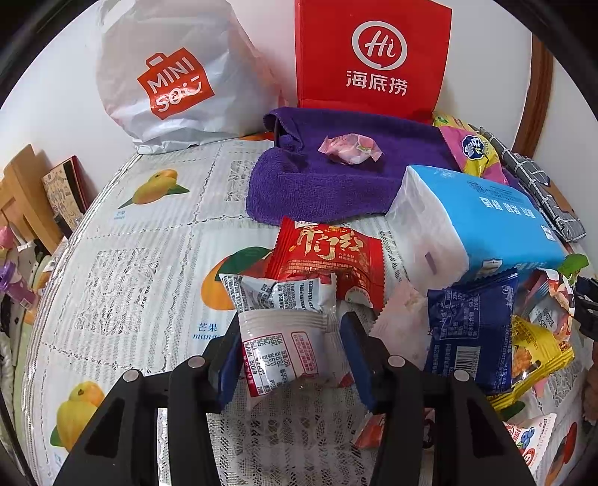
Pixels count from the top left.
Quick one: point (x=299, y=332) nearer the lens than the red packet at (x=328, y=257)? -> Yep
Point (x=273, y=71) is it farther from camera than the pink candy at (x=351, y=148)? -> Yep
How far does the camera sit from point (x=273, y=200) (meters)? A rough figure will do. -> The camera is 0.16 meters from point (x=273, y=200).
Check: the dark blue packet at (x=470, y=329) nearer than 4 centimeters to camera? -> Nope
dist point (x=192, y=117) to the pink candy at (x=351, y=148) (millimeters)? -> About 212 millimeters, straight-line.
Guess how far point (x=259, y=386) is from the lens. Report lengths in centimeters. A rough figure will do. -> Somewhere near 8 centimeters.
